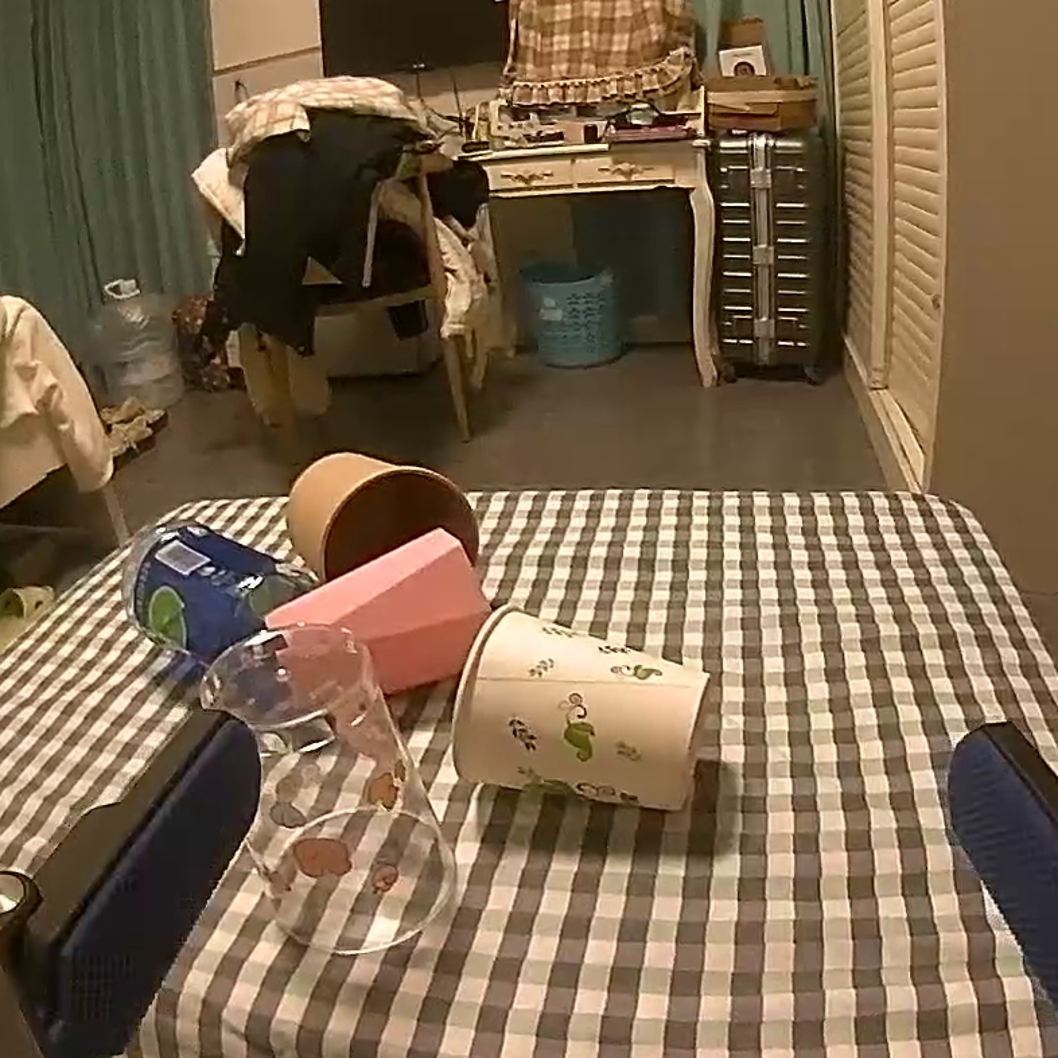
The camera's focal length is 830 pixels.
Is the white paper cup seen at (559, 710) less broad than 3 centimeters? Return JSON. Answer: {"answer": false}
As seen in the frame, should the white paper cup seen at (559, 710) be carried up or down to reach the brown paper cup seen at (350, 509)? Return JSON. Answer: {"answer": "up"}
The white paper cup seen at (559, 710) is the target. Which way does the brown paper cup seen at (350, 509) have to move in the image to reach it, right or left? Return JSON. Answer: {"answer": "right"}
